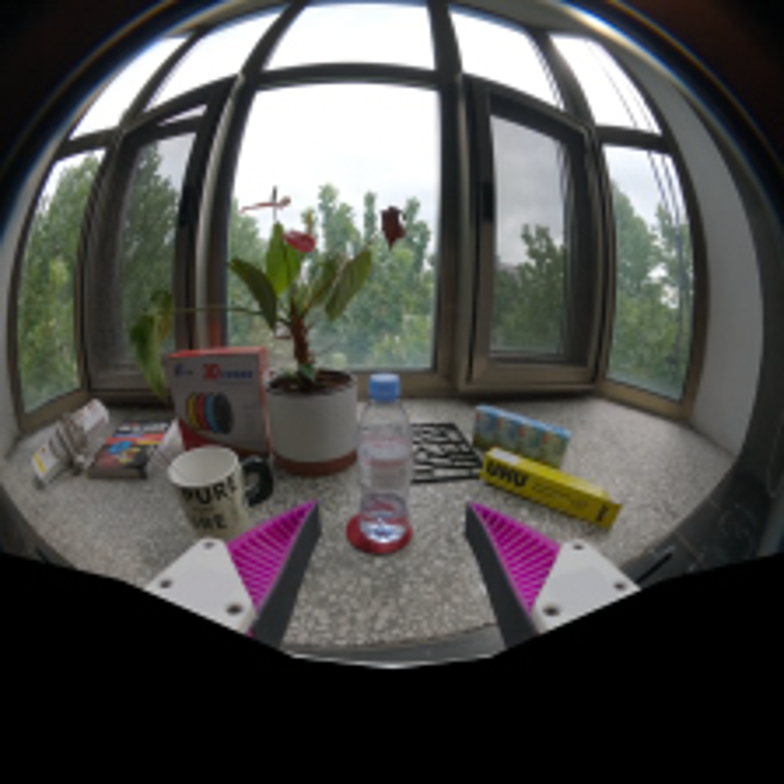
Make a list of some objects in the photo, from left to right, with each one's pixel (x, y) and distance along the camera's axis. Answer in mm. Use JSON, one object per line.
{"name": "white mug", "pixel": [218, 491], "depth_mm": 270}
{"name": "red and white box", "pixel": [218, 397], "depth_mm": 516}
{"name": "potted plant", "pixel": [313, 411], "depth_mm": 472}
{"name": "red round coaster", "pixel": [376, 547], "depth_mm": 357}
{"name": "clear plastic bottle", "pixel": [383, 432], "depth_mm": 309}
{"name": "black lattice trivet", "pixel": [442, 453], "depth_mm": 606}
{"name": "blue tissue pack", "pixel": [495, 428], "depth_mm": 586}
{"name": "yellow glue box", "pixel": [505, 470], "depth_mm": 470}

